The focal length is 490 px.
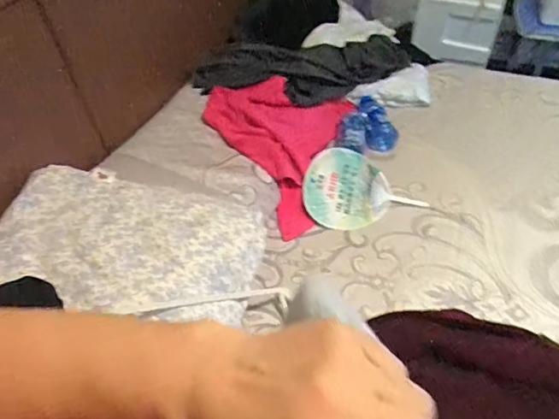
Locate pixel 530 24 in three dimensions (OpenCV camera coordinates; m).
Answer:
(1.028, -0.758, 2.002)

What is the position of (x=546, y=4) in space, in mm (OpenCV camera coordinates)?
(1156, -886, 2115)

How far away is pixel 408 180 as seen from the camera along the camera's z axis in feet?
3.87

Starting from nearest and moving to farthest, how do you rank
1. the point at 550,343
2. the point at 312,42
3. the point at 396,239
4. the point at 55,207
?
1. the point at 550,343
2. the point at 55,207
3. the point at 396,239
4. the point at 312,42

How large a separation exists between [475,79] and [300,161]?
2.235ft

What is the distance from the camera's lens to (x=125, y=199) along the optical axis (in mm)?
931

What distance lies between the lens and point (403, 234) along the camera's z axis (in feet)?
3.49

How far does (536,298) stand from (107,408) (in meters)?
0.91

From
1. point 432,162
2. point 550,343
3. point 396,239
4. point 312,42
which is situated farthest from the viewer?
point 312,42

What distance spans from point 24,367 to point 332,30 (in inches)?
55.60

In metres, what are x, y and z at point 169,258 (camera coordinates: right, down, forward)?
(-0.188, 0.084, 0.837)

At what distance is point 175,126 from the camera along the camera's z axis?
1186 mm

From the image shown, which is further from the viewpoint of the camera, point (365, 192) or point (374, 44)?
point (374, 44)

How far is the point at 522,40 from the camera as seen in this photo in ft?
6.63

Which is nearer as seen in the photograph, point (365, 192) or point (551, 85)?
point (365, 192)

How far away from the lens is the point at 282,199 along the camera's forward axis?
1116 mm

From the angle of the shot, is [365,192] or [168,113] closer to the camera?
[365,192]

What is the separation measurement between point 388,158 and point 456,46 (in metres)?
0.86

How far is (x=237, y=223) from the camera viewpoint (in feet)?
3.00

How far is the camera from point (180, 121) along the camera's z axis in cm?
120.1

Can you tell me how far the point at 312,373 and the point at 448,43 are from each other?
6.180ft

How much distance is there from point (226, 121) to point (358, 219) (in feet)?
1.35

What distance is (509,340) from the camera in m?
0.82
